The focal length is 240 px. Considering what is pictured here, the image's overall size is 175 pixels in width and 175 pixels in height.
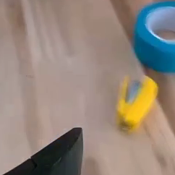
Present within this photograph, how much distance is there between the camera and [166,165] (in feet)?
0.490

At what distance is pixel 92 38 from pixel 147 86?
81 millimetres

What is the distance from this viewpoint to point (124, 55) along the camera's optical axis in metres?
0.206

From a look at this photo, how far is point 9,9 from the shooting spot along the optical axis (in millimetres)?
250

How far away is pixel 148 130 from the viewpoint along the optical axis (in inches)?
6.47

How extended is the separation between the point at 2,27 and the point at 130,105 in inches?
5.97

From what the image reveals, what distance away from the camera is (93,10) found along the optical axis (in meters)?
0.242

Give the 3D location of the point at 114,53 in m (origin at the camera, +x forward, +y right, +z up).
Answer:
(0.208, 0.025, 0.030)

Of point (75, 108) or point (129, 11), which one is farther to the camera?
point (129, 11)

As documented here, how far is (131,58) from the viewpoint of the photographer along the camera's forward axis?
203 mm

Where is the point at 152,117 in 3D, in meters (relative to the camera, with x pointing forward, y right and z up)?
(0.170, 0.049, -0.022)

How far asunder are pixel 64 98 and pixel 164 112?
7.8 centimetres

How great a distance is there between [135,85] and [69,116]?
5.4 cm

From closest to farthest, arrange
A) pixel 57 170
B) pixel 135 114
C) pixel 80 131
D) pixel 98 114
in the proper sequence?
pixel 57 170, pixel 80 131, pixel 135 114, pixel 98 114

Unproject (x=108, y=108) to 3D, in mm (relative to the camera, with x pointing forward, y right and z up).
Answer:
(177, 17, -16)

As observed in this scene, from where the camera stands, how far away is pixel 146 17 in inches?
7.64

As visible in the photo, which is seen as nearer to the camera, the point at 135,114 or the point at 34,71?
the point at 135,114

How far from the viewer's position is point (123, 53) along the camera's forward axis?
20.7 centimetres

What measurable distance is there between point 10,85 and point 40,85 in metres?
0.024

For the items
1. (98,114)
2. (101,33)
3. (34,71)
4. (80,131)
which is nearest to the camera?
(80,131)

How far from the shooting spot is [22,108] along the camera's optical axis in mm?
183

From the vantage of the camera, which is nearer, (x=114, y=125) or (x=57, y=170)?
(x=57, y=170)

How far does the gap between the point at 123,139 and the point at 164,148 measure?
2.9 cm
